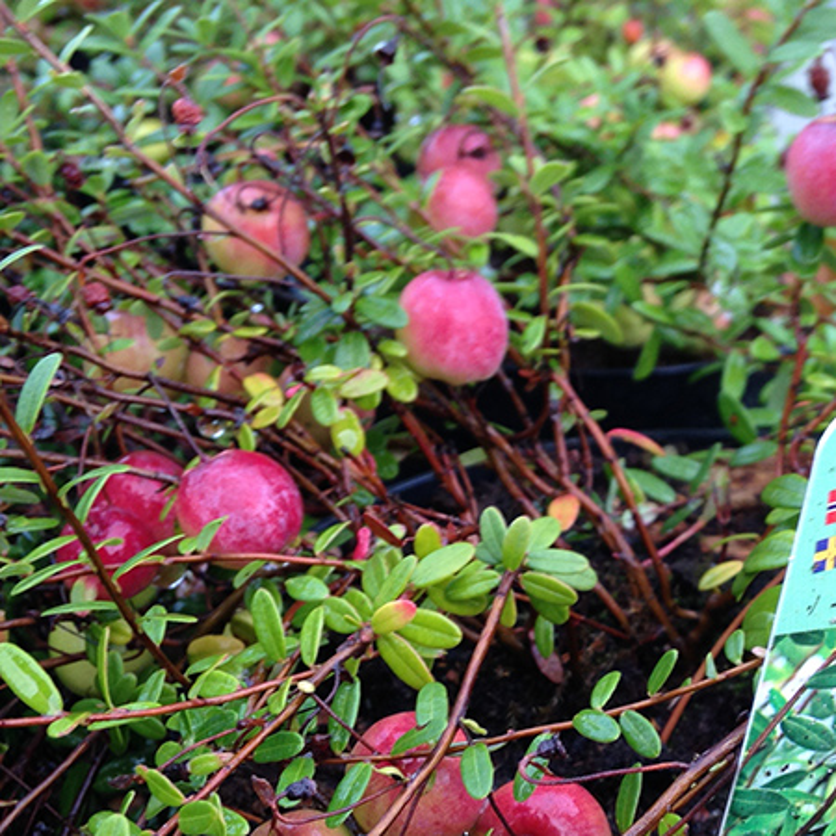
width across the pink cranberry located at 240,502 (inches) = 0.7
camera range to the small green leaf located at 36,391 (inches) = 6.6
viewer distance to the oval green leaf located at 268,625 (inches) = 6.7
